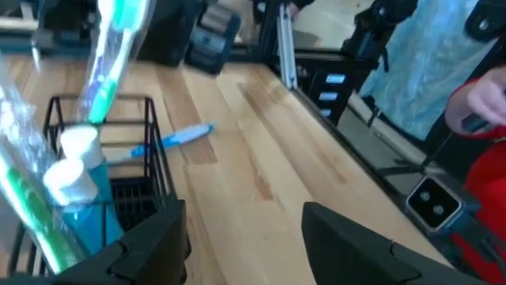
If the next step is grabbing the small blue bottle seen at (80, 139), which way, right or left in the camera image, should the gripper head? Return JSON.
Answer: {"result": "left"}
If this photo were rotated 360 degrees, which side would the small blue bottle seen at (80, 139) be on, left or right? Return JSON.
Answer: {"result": "left"}
